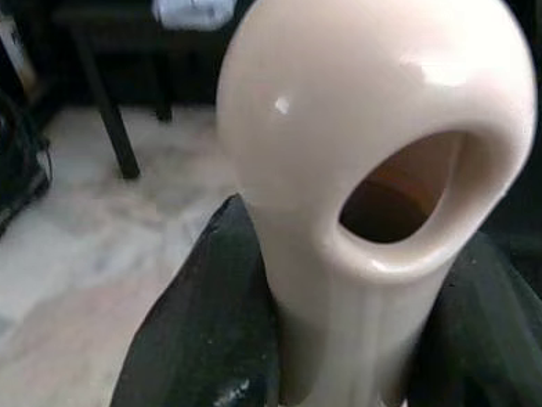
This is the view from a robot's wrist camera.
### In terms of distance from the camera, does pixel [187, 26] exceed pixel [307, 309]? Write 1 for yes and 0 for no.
1

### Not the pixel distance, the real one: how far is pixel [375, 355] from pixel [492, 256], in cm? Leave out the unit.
2

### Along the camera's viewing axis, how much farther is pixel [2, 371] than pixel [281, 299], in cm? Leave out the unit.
94

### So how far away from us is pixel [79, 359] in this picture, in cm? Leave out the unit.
100

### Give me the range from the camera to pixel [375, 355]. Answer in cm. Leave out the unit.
7

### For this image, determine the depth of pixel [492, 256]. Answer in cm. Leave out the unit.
7

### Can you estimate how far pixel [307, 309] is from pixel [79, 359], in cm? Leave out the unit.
103

